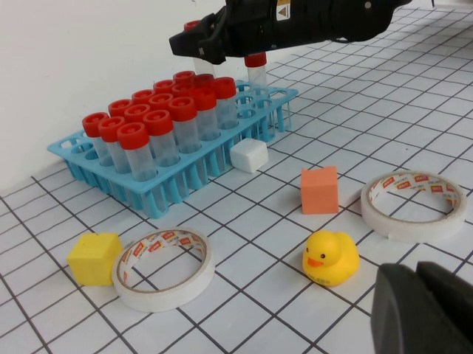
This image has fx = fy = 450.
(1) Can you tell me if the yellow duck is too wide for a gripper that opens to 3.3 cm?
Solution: yes
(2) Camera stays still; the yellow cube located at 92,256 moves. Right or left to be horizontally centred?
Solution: right
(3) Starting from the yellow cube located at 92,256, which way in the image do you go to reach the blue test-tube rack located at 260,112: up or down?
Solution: up
